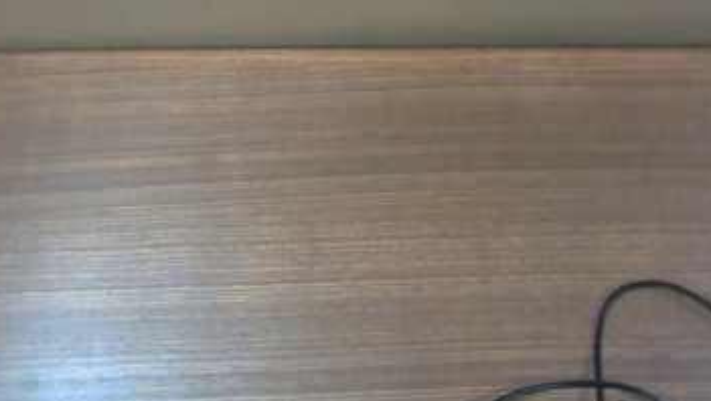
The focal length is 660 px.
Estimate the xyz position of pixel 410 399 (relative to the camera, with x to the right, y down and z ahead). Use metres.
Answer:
(0.031, 0.115, 0.385)

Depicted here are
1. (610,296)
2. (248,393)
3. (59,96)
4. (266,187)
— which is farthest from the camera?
(59,96)

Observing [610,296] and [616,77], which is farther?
[616,77]

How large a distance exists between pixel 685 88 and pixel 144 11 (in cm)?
38.2

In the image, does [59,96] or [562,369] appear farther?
[59,96]

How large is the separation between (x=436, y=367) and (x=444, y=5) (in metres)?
0.24

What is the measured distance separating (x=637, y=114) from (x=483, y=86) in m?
0.10

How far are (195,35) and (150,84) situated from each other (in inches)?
1.93

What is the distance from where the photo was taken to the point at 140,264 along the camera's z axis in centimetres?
41.6

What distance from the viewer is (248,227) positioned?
0.43 metres

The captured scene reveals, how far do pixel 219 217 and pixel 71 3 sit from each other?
18.6 centimetres

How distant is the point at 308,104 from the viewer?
465 mm

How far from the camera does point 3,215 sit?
16.90 inches

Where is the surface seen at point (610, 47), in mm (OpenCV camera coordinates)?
(181, -110, 486)

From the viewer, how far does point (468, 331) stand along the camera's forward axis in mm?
402

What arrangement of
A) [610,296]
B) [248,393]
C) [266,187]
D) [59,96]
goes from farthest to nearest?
[59,96] → [266,187] → [610,296] → [248,393]

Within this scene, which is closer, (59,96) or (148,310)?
(148,310)

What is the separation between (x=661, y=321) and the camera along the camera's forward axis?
406 mm

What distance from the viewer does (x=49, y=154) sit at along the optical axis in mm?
448

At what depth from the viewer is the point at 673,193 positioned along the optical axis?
0.44 meters

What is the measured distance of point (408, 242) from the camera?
425 mm

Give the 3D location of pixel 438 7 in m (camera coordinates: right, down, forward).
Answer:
(0.056, -0.133, 0.456)

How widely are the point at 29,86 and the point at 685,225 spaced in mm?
464
